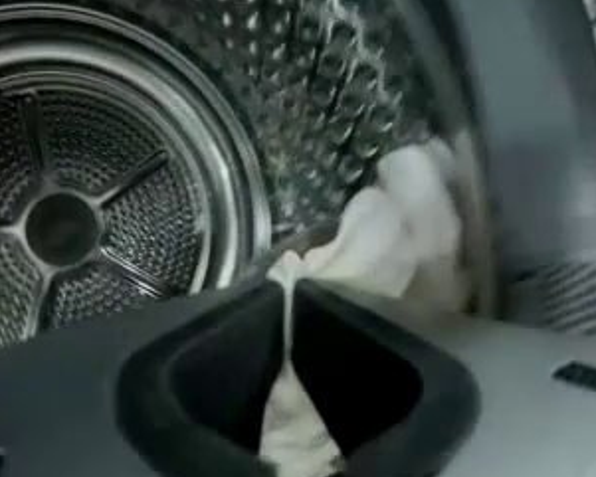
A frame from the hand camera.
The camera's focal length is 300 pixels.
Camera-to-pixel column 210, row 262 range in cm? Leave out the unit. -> 46
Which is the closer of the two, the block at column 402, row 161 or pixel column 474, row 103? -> no block in this image
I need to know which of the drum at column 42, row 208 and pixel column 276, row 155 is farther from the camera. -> pixel column 276, row 155
